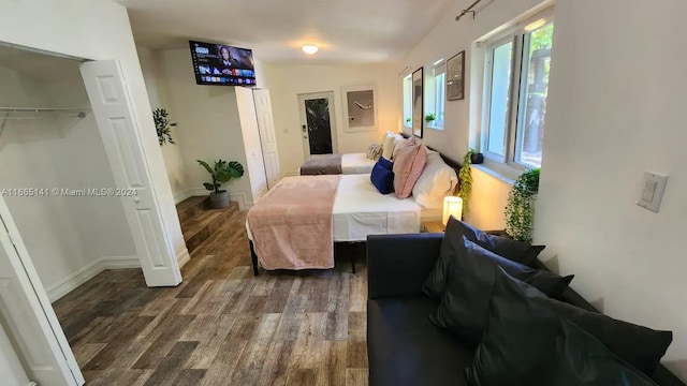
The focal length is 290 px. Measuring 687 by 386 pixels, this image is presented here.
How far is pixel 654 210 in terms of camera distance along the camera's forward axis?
0.84 metres

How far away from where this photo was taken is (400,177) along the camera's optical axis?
8.91 feet

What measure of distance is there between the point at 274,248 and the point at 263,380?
42.5 inches

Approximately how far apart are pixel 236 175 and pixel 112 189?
5.43 feet

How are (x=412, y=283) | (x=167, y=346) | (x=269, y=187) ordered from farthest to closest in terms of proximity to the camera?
1. (x=269, y=187)
2. (x=167, y=346)
3. (x=412, y=283)

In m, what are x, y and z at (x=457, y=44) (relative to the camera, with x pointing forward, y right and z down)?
(2.61, 1.04, -1.35)

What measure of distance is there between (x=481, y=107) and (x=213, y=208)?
368cm

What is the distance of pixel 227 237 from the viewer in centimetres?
356

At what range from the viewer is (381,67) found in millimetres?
6164

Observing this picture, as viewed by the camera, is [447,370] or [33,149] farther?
[33,149]

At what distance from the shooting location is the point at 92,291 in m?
2.64

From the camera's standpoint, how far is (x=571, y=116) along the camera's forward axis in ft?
3.90

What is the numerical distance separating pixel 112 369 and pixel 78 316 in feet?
2.85

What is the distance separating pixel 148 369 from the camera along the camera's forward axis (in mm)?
1754

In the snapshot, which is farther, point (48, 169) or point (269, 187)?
point (269, 187)

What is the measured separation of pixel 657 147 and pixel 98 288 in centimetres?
383

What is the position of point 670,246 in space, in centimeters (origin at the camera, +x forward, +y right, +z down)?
(81, 92, 15)

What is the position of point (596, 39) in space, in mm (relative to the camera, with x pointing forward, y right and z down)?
(1051, 928, -566)

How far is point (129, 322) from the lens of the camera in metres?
2.19

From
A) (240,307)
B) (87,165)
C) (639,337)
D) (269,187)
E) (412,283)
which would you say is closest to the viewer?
(639,337)

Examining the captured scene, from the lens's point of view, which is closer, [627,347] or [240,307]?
[627,347]

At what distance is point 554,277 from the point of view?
3.55ft

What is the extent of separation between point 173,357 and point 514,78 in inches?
113
